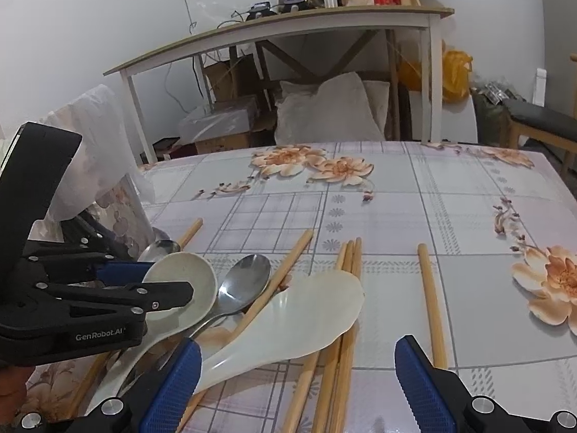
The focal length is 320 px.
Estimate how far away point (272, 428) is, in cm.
14.5
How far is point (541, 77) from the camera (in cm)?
121.0
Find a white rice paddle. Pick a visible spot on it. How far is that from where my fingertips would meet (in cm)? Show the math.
Where the fingertips would meet: at (304, 350), depth ≈ 12.9 cm
White rice paddle: at (322, 304), depth ≈ 18.5 cm
Ahead = object depth - fingertip depth = 18.5 - 12.9 = 5.6 cm
Right of the fingertips ≈ 1.1 cm
Down from the fingertips ≈ -1.2 cm
Distance = √(ahead² + right² + down²) = √(5.6² + 1.1² + (-1.2)²) = 5.8 cm
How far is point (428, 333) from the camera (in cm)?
17.6
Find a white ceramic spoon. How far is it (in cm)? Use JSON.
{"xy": [189, 267], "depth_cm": 21.0}
